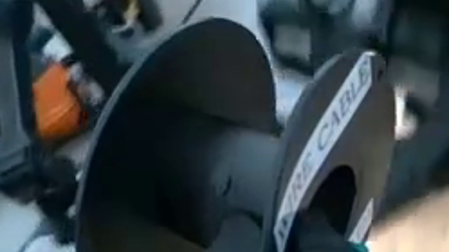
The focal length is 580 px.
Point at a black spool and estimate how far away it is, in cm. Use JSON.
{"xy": [195, 157], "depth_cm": 12.6}
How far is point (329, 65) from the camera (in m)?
0.10
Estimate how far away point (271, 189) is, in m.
0.09
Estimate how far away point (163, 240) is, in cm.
13.3
